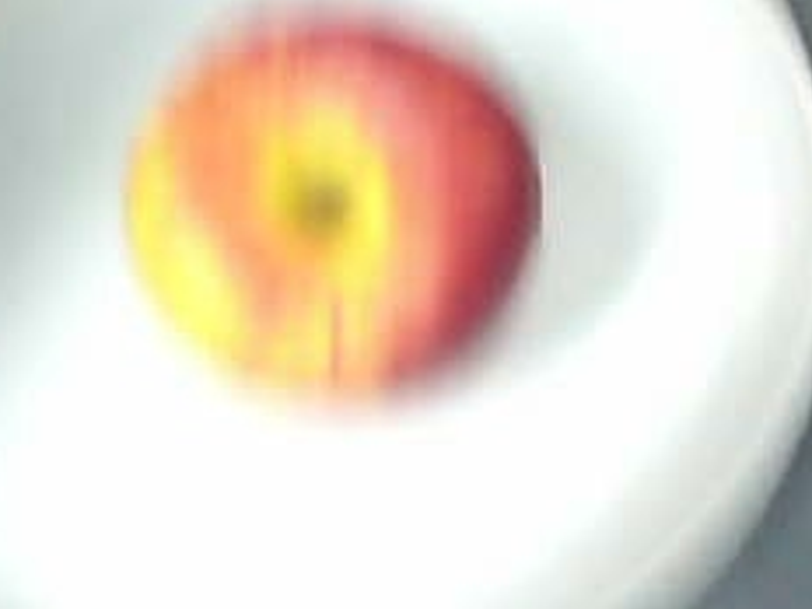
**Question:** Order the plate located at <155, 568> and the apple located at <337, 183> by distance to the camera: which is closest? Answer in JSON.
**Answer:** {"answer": "apple"}

